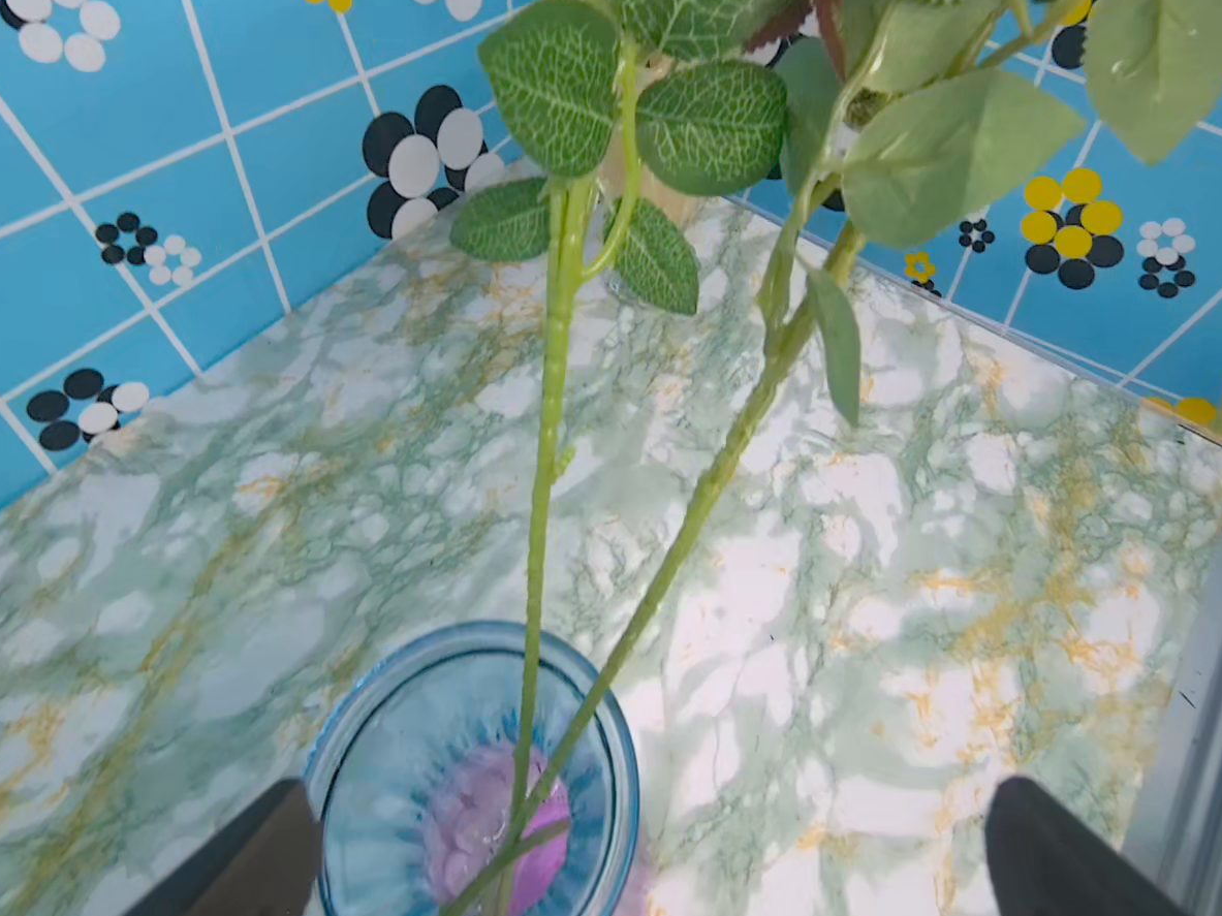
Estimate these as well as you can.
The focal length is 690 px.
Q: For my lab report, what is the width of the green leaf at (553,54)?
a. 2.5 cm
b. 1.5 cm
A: a. 2.5 cm
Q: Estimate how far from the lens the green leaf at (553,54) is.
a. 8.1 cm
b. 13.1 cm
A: b. 13.1 cm
